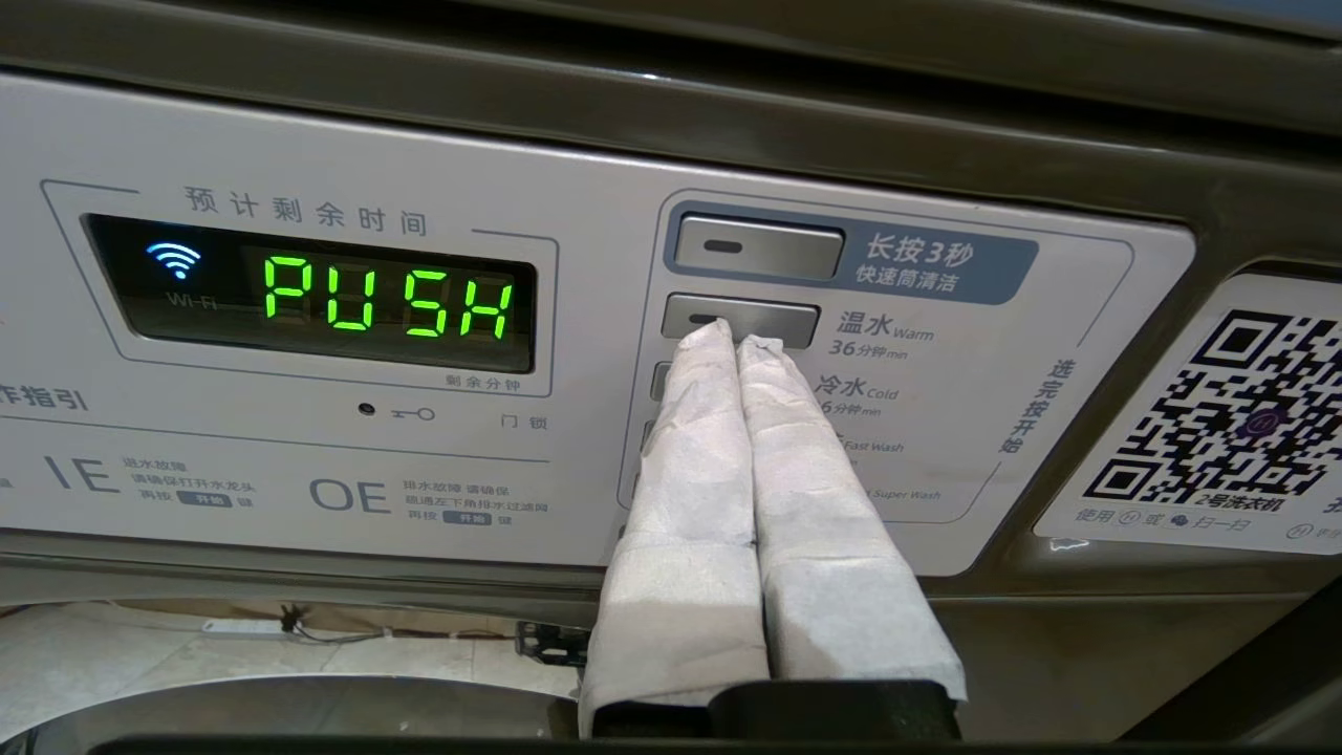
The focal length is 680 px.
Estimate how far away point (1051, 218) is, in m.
0.113
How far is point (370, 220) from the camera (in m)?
0.108
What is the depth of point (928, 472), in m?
0.151
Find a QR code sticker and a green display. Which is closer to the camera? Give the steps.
QR code sticker: pixel (1237, 413), depth ≈ 15.6 cm
Green display: pixel (388, 297), depth ≈ 11.7 cm
Comparison: 11.7 < 15.6
Closer to the camera: green display
